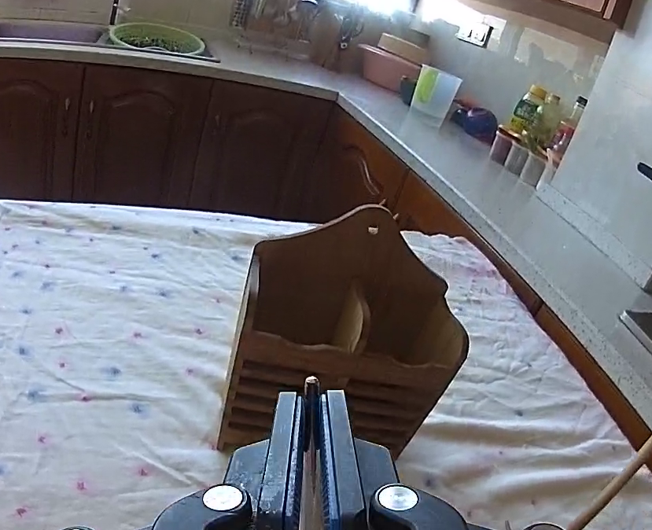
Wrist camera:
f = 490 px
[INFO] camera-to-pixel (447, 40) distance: 179 cm
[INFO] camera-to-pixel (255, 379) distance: 30 cm
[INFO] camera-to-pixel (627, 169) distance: 86 cm
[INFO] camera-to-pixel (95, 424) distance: 31 cm
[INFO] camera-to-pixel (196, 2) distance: 154 cm
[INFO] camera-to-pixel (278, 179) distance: 147 cm
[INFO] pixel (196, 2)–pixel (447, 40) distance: 100 cm
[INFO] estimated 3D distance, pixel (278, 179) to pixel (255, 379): 122 cm
